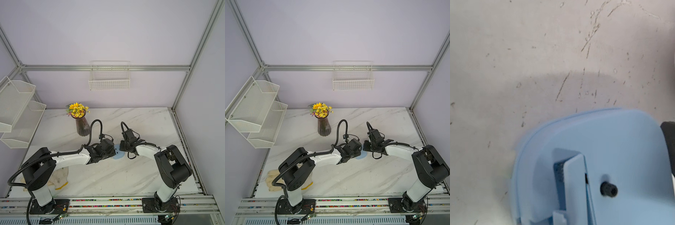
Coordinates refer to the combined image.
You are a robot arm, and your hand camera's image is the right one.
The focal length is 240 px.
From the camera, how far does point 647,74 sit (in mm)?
190

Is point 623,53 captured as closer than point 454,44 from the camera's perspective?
No

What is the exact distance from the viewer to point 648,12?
0.193 meters

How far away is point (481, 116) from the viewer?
13.4 centimetres

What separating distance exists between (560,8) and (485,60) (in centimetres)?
5.9

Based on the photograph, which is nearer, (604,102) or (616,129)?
(616,129)

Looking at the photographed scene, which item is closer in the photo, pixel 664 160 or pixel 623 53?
pixel 664 160

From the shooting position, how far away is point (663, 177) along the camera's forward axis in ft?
0.454

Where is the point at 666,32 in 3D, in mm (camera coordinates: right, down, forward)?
(89, -64, 202)

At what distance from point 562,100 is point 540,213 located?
70 millimetres

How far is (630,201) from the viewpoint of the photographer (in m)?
0.127

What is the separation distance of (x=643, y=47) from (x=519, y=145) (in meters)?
0.120

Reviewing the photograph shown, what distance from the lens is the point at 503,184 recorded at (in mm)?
138

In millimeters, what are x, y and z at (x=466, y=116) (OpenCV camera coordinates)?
(-50, 2, 131)

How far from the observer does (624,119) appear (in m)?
0.127

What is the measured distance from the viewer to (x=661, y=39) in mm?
198

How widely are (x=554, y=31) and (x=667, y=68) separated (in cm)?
10.5
